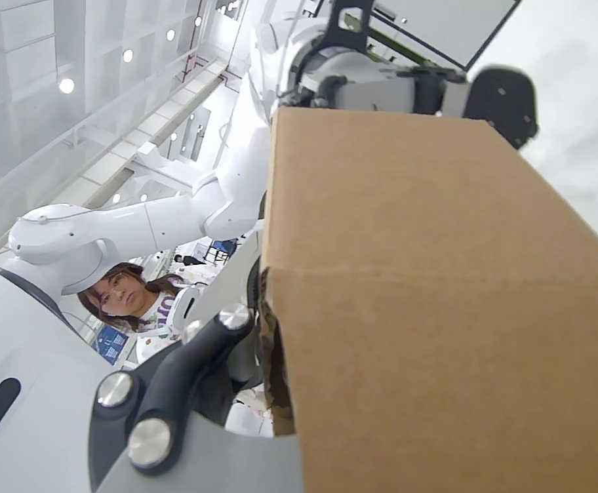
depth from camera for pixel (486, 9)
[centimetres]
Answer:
102.7
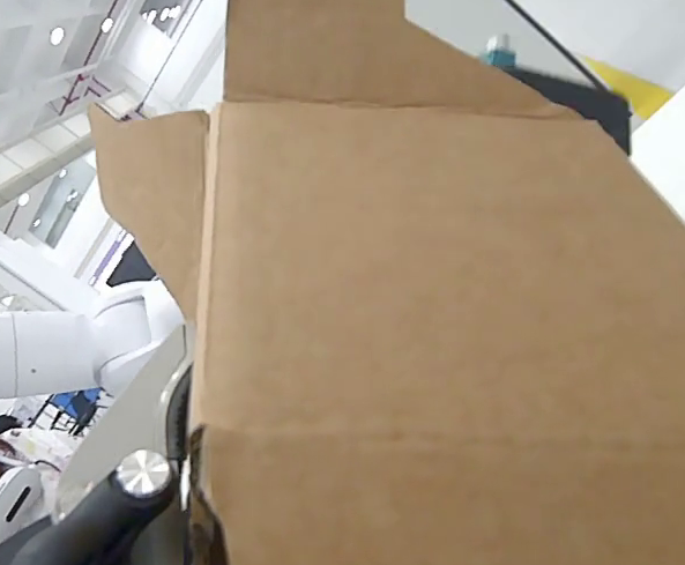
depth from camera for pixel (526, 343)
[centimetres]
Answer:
7.9
